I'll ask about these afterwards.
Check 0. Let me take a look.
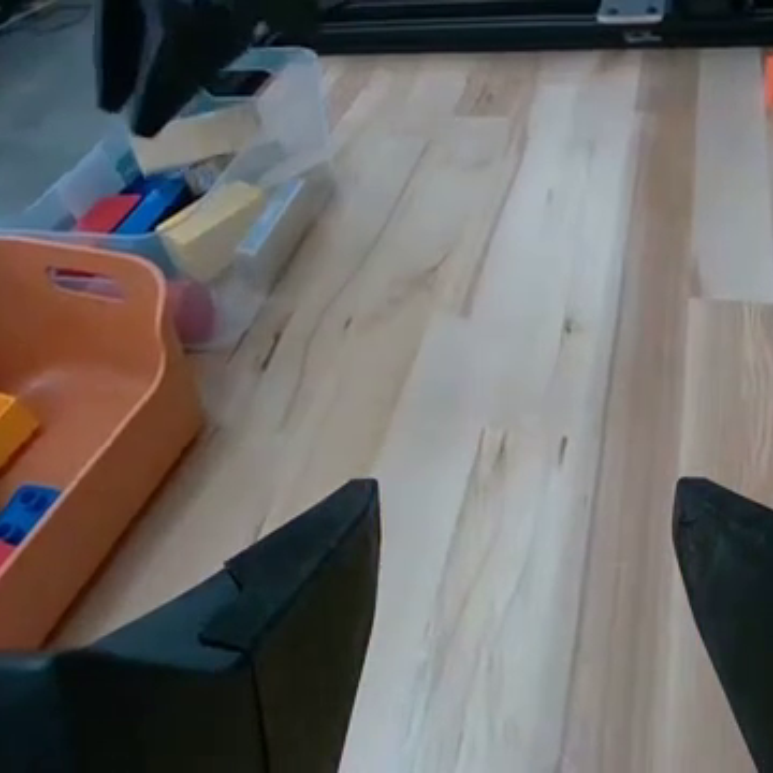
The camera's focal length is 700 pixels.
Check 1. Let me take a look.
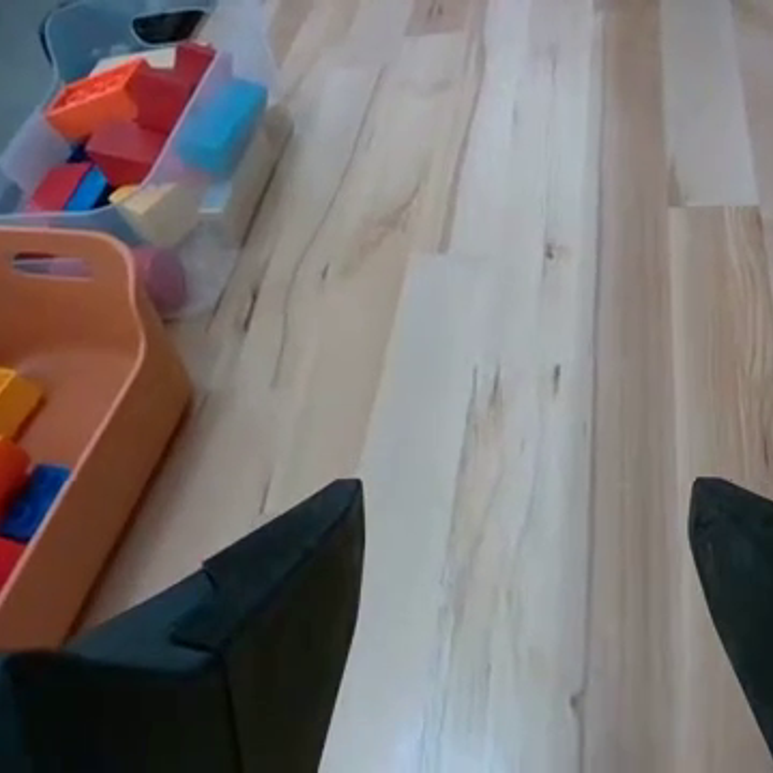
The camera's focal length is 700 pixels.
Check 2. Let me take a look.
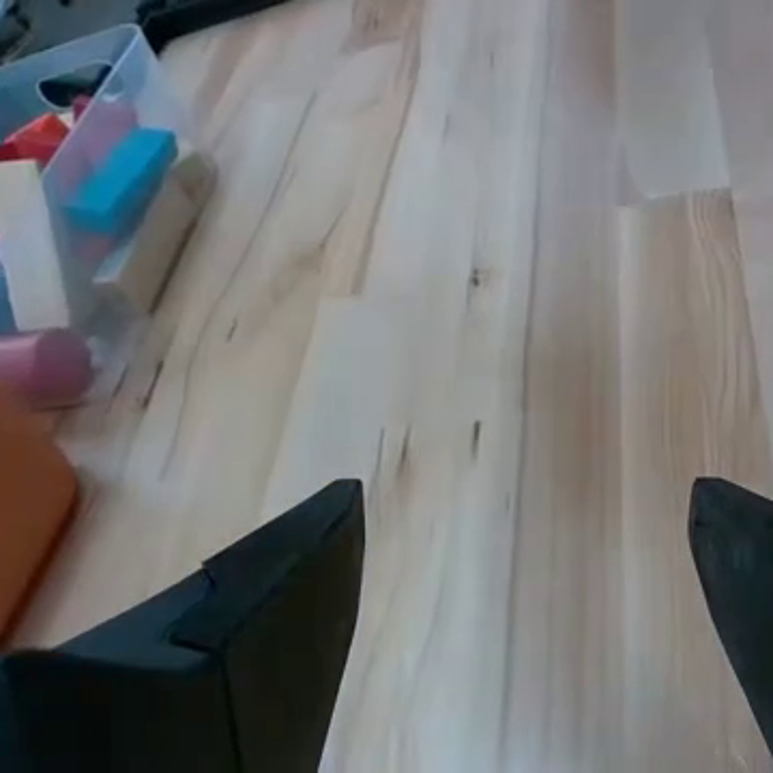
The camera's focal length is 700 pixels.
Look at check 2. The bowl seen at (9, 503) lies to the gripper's left.
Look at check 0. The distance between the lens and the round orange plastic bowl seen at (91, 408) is 350 mm.
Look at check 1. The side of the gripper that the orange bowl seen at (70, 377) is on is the left.
